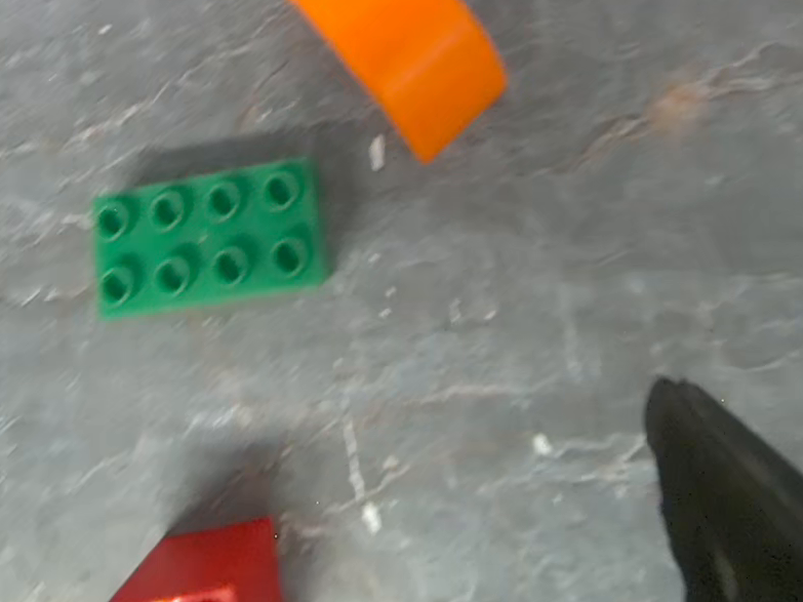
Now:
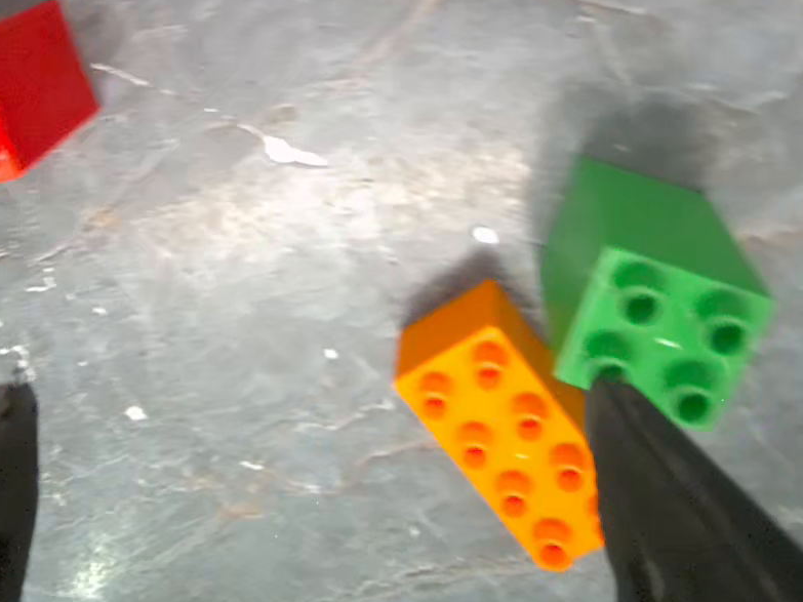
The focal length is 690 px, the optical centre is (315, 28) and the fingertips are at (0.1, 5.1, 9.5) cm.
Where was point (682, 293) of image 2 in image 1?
out of view
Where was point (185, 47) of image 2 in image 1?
[42, 513]
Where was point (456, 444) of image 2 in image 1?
out of view
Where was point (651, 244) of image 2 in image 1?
out of view
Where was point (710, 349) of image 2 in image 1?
out of view
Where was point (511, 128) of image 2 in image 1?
out of view
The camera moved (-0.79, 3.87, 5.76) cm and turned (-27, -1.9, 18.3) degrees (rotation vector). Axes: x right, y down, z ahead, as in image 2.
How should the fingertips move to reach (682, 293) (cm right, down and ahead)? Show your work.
Match in image 1: out of view, so can't triangulate
Estimated depth ≈ 13.5 cm
Right of the camera ≈ 7.2 cm
Down from the camera ≈ 4.9 cm
Offset = (right, down, depth) - fingertips = (7.2, 4.9, 13.5) - (0.1, 5.1, 9.5) = (7.1, -0.2, 4.0) cm
Would closing now pinch that exact spot? no
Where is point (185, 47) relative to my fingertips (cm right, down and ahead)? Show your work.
Match in image 1: (42, 513)
Lens distortion: small, but non-square pixels can throw off triangulation
Estimated depth ≈ 18.4 cm
Right of the camera = (x - centre x) * depth / focal length = (185 - 315) * 18.4 / 690 = -3.5 cm
Down from the camera = (y - centre y) * depth / focal length = (47 - 28) * 18.4 / 690 = 0.5 cm
Offset = (right, down, depth) - fingertips = (-3.5, 0.5, 18.4) - (0.1, 5.1, 9.5) = (-3.6, -4.6, 8.9) cm
Would closing now pinch that exact spot? no
